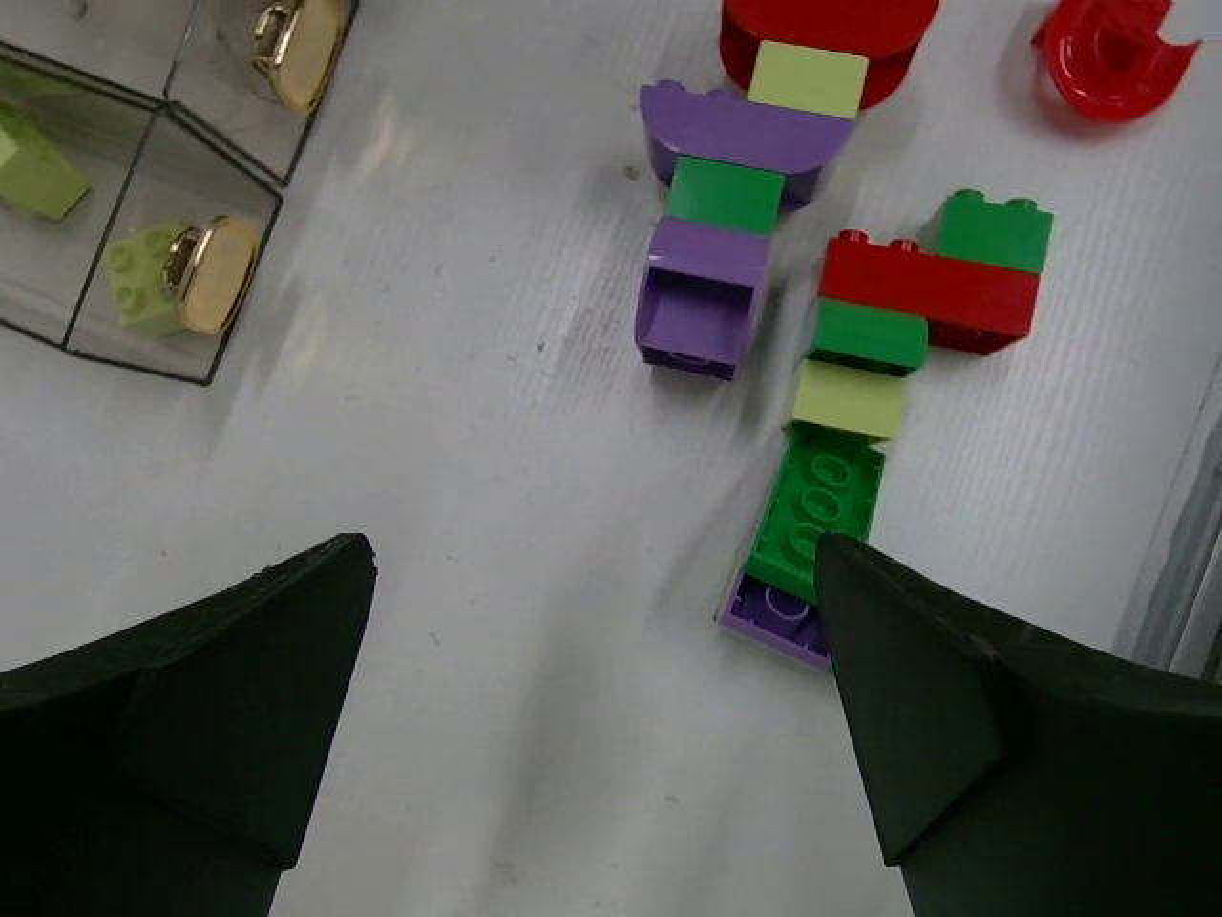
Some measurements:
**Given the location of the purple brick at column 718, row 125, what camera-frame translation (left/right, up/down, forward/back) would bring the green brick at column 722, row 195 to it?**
Left: 0.00 metres, up: 0.02 metres and forward: 0.00 metres.

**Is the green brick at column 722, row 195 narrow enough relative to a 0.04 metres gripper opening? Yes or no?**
Yes.

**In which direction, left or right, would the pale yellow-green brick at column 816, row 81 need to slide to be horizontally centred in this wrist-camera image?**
Left.

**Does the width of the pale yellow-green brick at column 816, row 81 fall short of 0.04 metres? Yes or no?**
Yes.

